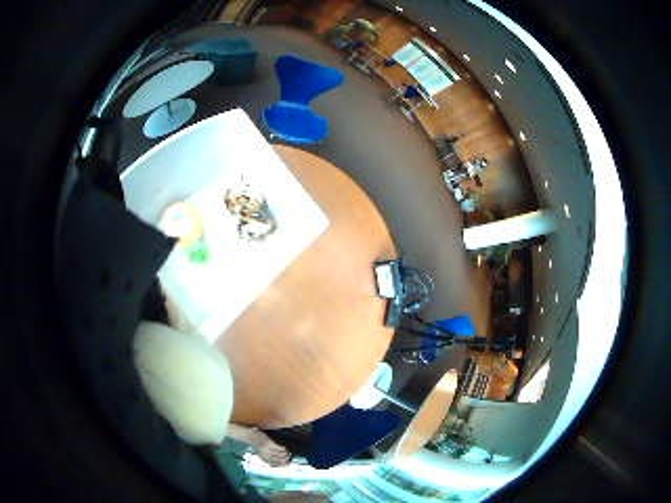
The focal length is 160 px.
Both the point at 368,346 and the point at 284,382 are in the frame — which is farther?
the point at 368,346

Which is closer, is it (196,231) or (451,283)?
(196,231)

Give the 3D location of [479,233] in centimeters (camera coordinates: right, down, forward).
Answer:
(332.0, -21.0, 300.5)

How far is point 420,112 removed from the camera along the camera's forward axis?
12.611 ft

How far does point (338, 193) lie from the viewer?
583 millimetres

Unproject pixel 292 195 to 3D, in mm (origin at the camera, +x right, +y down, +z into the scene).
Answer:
(-85, -83, 268)

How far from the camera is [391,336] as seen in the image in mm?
561

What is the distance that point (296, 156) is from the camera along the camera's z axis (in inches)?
20.55

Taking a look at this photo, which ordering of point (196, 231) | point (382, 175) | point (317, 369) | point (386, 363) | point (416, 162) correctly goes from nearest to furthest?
point (196, 231)
point (317, 369)
point (386, 363)
point (382, 175)
point (416, 162)

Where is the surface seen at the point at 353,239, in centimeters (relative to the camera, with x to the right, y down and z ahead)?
(4.6, -0.9, 56.9)

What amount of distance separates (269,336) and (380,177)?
2089 millimetres

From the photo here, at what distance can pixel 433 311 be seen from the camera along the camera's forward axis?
1935mm

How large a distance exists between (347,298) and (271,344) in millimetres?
266

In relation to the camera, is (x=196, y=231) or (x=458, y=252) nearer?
(x=196, y=231)

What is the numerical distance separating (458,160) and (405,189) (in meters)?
3.462

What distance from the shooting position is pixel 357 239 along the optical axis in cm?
57.9

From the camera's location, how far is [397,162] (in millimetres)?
2349

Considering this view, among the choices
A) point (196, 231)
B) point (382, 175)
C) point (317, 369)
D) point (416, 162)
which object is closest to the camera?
point (196, 231)

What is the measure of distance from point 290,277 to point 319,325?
0.167 m

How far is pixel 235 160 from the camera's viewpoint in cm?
28.1

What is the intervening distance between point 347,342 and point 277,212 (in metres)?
0.445

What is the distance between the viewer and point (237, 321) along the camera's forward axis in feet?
1.041

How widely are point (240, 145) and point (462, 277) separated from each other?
3.797 metres
